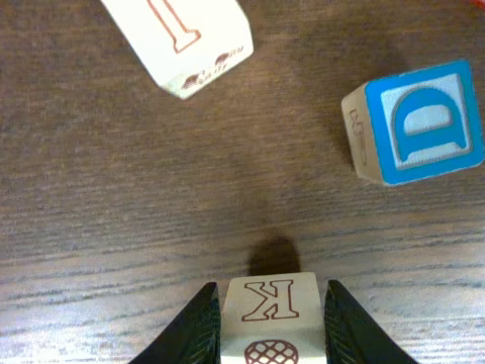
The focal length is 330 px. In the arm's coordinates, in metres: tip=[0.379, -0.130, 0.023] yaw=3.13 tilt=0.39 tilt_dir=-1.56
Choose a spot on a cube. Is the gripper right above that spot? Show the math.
Cube: at (410, 111)
Where the gripper would land: (273, 281)
Error right in the image ≈ 0.037 m
Error up in the image ≈ 0.053 m
Image right, in the arm's axes = (cos(yaw), sin(yaw)) = (cos(3.13), sin(3.13)) = (-1.000, 0.012)
Image up, in the arm's axes = (-sin(yaw), cos(yaw)) = (-0.012, -1.000)
Move = error right * image right + error up * image up = 0.037 * (-1.000, 0.012) + 0.053 * (-0.012, -1.000) = (-0.038, -0.053) m
New position = tip + move = (0.379, -0.130) + (-0.038, -0.053) = (0.341, -0.183) m
Length of the move = sqrt((-0.038)^2 + (-0.053)^2) = 0.065 m
Lined up (within 0.02 m)? 0.065 >= 0.02, so no
